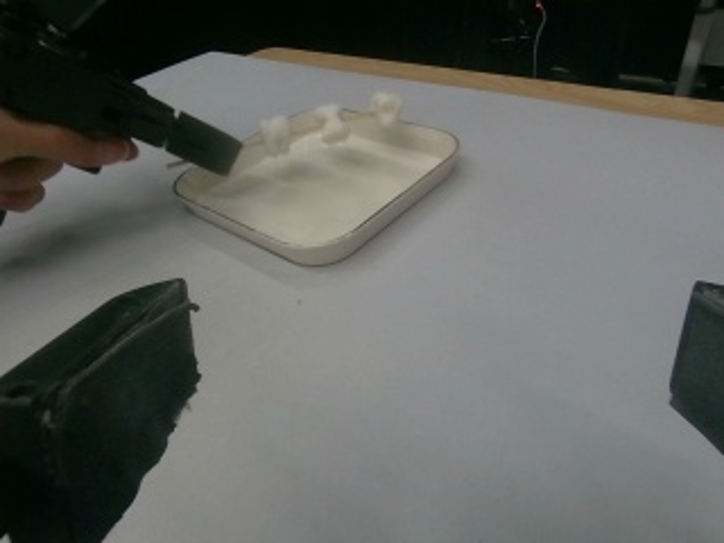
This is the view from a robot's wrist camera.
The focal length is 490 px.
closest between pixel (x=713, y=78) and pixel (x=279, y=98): Pixel (x=279, y=98).
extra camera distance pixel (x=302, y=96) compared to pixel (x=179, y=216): 14.9 centimeters.
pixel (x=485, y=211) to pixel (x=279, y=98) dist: 28.2 centimeters.
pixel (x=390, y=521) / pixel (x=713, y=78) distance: 193.9 centimeters.
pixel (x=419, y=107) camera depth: 42.1 centimeters.
